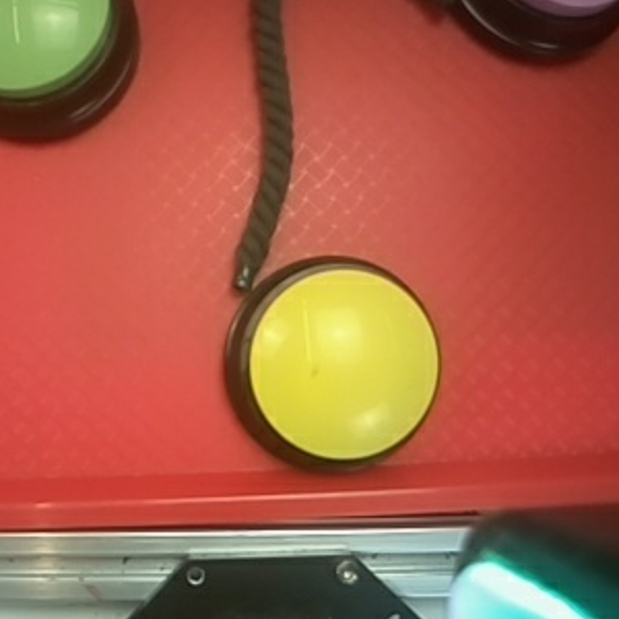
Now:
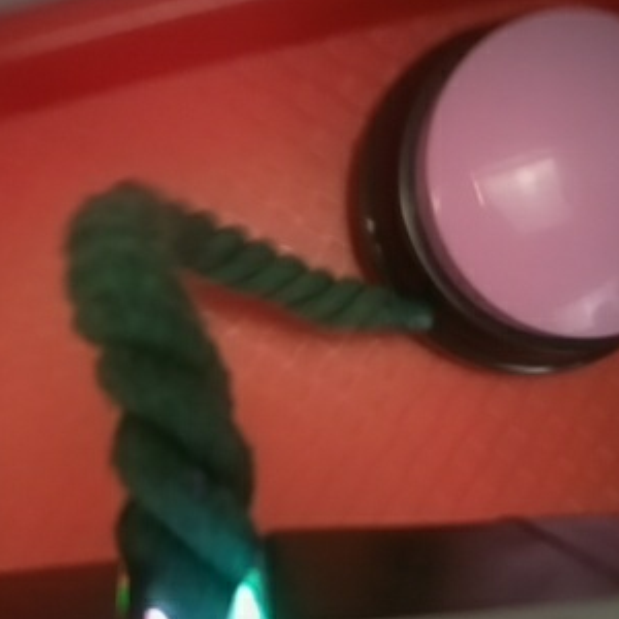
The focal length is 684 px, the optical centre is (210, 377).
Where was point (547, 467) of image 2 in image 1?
[536, 139]
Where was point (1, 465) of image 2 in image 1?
[207, 64]
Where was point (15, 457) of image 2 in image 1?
[216, 61]
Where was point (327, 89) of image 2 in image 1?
out of view
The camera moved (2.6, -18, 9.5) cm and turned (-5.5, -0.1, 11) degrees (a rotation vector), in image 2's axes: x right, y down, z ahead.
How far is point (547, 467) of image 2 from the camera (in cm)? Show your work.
In image 1: (536, 139)
Lens distortion: too large to triangulate
Depth ≈ 18.2 cm
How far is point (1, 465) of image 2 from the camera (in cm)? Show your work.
In image 1: (207, 64)
Lens distortion: small
With the camera's turn undone = (207, 64) rotated by (5.5, 0.1, -11) degrees = (139, -12)
Shift in y = -12 - 465 = -477 px
Pixels from centre = -12 - 377 = -389 px
Depth = (focal length * move down - pixels from centre * move ahead) / shift = (684 * (-18) - (-389) * 9.5) / (-477) = (-12312 - (-3695.5)) / (-477) = -8616.5 / (-477) = 18.1 cm
